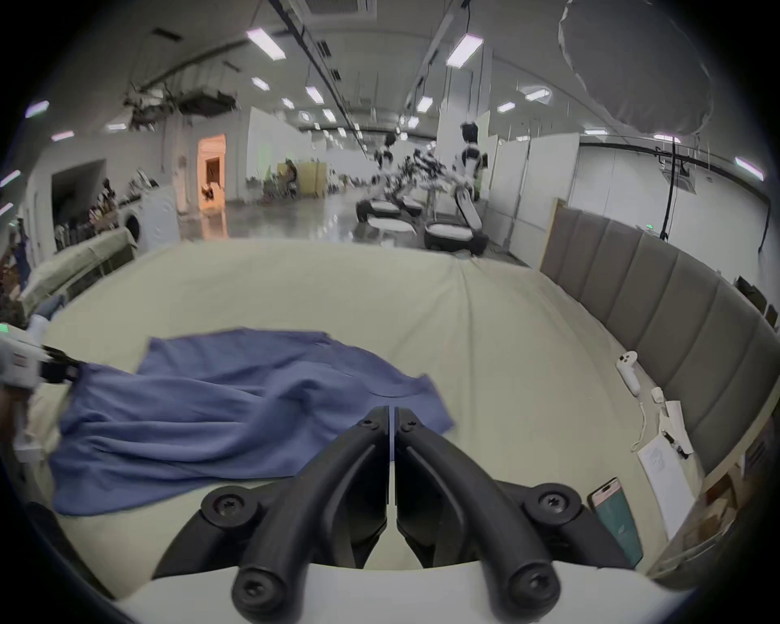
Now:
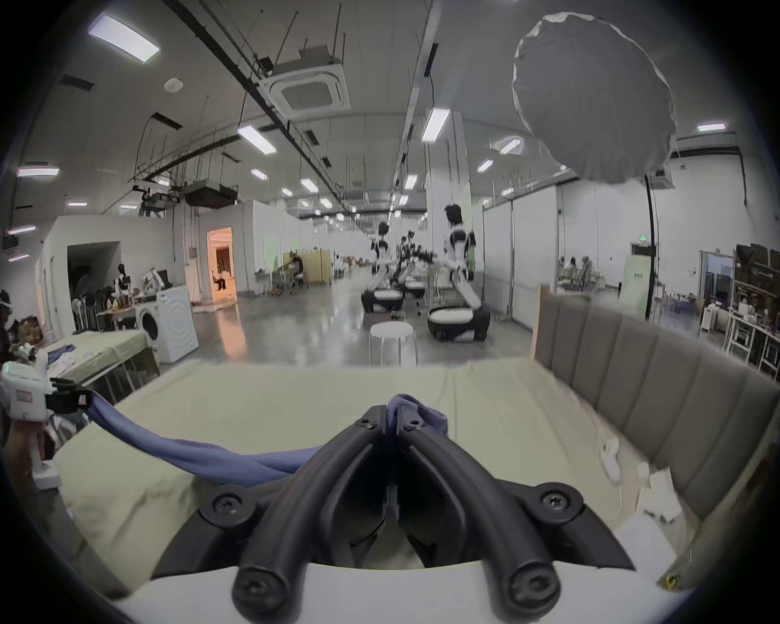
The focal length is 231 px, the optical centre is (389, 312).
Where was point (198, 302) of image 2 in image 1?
[184, 212]
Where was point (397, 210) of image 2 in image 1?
[404, 132]
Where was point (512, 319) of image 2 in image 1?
[508, 253]
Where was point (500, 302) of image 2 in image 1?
[498, 235]
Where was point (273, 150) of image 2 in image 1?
[282, 55]
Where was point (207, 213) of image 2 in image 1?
[201, 122]
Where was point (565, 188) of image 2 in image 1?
[583, 151]
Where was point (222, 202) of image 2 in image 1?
[218, 110]
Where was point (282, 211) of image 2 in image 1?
[280, 121]
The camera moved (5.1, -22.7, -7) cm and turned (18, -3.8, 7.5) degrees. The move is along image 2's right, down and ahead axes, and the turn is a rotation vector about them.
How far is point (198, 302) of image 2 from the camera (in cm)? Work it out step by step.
In image 1: (184, 212)
Lens distortion: too large to triangulate
Estimated depth ≈ 578.6 cm
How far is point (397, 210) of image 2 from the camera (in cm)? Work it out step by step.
In image 1: (404, 132)
Lens distortion: too large to triangulate
Estimated depth ≈ 771.5 cm
